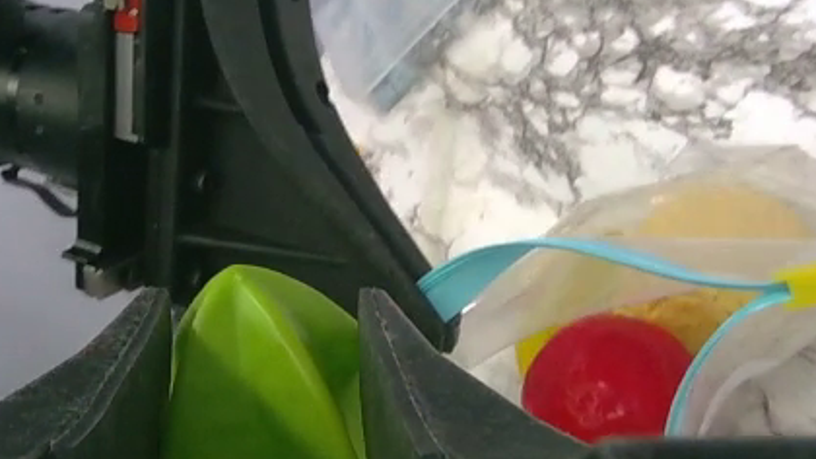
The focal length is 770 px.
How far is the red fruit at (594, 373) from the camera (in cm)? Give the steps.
Real span ~ 5.5 cm
Edges: (541, 352), (671, 404)
Span in the image = sqrt((671 - 541)**2 + (404 - 352)**2) = 140 px
Distance = focal length * real span / span in the image = 770 * 5.5 / 140 = 30.2 cm
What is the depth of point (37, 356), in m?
0.838
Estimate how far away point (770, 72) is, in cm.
40.1
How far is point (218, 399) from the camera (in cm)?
13.0
